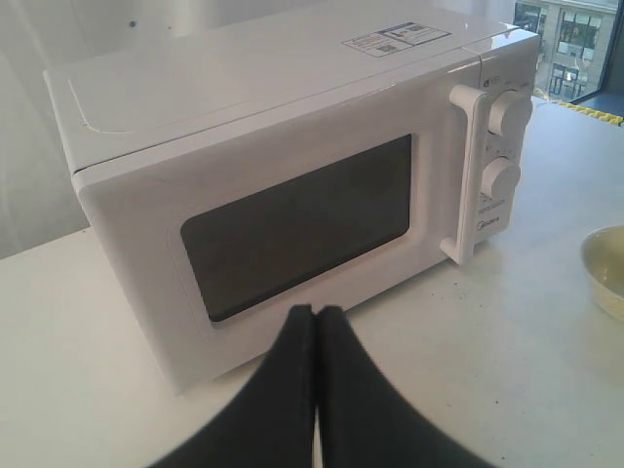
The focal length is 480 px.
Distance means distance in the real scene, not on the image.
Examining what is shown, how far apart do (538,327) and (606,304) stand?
7.0 cm

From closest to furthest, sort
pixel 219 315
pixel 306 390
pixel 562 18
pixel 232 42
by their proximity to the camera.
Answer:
pixel 306 390
pixel 219 315
pixel 232 42
pixel 562 18

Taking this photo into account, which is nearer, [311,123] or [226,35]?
[311,123]

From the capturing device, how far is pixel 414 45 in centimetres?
46.4

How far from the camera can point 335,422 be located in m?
0.073

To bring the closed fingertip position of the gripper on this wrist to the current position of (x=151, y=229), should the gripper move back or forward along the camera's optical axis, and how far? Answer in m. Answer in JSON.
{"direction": "forward", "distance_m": 0.231}

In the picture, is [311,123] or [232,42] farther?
[232,42]

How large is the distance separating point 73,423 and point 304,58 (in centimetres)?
41.3

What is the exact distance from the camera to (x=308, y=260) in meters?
0.463

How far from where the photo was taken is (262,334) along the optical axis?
1.548 feet

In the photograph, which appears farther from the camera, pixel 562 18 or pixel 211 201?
pixel 562 18

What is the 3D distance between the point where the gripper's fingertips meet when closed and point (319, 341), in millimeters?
24

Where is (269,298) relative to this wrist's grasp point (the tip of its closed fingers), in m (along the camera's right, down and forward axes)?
(-0.042, 0.052, 0.345)

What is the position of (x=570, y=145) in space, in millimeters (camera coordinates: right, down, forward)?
(432, -111, 806)

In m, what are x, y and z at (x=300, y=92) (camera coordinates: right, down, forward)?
(-0.008, -0.101, 0.404)

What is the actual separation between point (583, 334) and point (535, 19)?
3.369 metres

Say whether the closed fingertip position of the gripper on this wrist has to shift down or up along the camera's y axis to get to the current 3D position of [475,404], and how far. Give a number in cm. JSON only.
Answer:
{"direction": "down", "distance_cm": 13.9}

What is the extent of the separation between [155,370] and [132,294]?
6.45 inches

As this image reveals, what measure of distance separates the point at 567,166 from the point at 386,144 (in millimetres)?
457

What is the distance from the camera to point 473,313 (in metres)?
0.519

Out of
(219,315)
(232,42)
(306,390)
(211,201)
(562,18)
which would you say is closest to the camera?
(306,390)

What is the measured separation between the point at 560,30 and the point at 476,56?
3.302 metres

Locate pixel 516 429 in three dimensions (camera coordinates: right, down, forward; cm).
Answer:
(17.2, 18.2, 40.7)

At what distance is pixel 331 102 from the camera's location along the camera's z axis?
1.258 feet

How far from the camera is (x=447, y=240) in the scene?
53.4cm

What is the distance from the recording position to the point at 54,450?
438 millimetres

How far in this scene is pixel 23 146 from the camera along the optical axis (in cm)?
68.6
